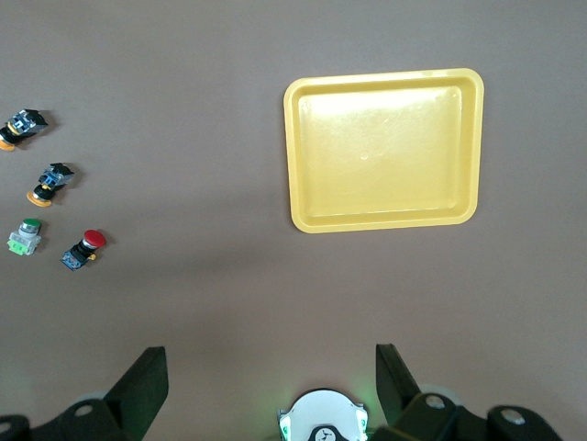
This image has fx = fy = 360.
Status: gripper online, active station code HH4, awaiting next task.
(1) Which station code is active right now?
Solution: The active station code is HH4.
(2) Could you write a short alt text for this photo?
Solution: Seen from above, a tray and some small toy figures rest on a plain grey surface in front of a robot gripper.
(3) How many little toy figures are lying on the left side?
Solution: Four figures
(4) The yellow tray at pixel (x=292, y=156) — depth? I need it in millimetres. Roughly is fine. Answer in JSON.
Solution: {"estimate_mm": 610}
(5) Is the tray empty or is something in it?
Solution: The tray is empty.
